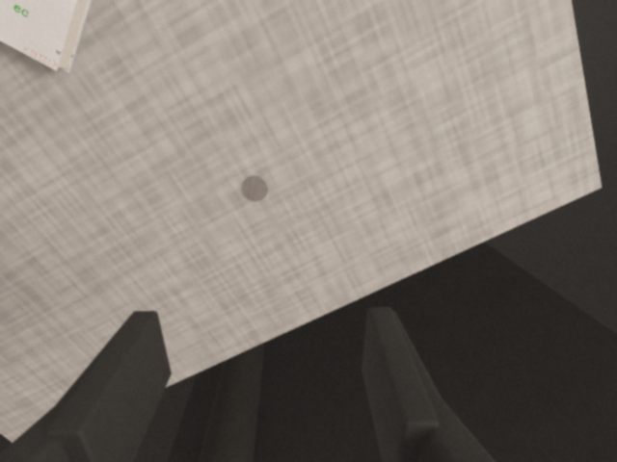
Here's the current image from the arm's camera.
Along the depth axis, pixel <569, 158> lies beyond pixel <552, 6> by four centimetres.
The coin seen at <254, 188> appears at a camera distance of twenty-six centimetres.
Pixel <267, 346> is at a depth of sixty-seven centimetres.
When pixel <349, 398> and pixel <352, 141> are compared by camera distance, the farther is pixel <349, 398>.
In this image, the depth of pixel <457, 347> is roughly forty-six centimetres.
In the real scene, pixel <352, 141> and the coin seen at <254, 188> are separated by nine centimetres, point to point.
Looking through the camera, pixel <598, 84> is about one hundred eight centimetres away.
